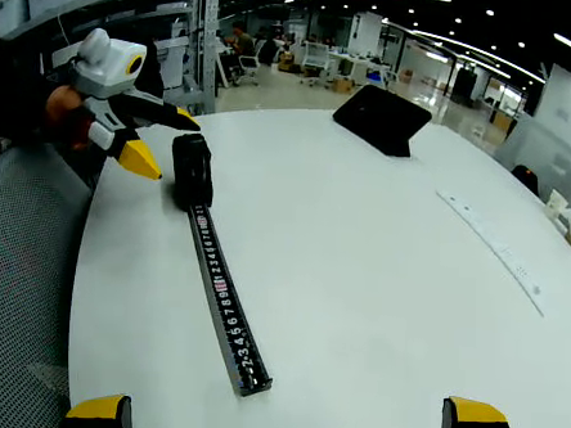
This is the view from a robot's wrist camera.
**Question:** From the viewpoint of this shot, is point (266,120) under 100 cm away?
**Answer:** Yes.

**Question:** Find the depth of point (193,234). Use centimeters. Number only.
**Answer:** 29.8

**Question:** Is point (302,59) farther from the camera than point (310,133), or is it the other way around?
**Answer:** point (302,59)

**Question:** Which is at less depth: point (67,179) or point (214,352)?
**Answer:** point (214,352)

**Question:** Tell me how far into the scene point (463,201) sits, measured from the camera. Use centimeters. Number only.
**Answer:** 45.6

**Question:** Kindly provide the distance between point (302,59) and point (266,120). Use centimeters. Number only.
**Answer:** 409.4

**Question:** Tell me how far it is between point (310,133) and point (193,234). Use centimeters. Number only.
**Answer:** 37.7

